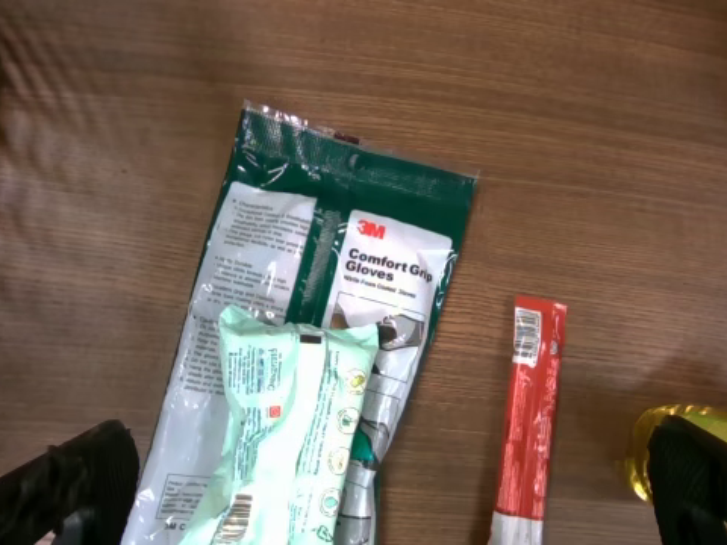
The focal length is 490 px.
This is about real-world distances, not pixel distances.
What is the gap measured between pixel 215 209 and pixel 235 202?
12mm

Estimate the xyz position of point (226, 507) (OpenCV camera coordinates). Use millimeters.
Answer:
(-64, 110, 233)

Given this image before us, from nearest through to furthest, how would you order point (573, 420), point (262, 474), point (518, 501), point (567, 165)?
point (262, 474)
point (518, 501)
point (573, 420)
point (567, 165)

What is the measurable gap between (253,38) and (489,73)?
0.149 m

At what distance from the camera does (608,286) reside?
29.5 centimetres

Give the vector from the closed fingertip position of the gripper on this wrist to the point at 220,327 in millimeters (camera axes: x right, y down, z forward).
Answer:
(-74, -7, 147)

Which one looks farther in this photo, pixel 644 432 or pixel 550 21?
pixel 550 21

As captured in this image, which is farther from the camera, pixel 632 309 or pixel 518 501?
pixel 632 309

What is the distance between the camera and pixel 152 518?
0.821 ft

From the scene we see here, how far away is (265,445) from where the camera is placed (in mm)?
238

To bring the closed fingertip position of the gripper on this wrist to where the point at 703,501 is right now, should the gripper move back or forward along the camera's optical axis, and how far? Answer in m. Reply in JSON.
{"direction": "back", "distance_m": 0.022}

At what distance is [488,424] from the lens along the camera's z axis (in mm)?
281

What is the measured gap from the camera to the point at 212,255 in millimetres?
274

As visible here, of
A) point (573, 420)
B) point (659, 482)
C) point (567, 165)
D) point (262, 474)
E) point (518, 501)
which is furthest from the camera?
point (567, 165)

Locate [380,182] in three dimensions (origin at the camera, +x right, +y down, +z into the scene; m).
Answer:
(0.010, -0.053, 0.288)

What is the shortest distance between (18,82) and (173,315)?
16.2cm

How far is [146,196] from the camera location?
287mm

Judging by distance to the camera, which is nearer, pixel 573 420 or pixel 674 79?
pixel 573 420

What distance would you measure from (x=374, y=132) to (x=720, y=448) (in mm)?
257

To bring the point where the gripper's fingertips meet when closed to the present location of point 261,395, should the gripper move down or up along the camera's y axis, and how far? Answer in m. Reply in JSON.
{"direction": "down", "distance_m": 0.025}

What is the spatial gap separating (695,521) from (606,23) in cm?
33.9

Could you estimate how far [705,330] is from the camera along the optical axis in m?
0.295

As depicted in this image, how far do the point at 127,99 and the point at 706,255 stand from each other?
36.9cm

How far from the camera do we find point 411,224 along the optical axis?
281 mm

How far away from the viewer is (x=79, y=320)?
27.6 centimetres

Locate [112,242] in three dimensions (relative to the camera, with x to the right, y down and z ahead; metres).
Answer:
(-0.140, -0.016, 0.282)

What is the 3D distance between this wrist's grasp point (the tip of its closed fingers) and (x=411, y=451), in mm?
195
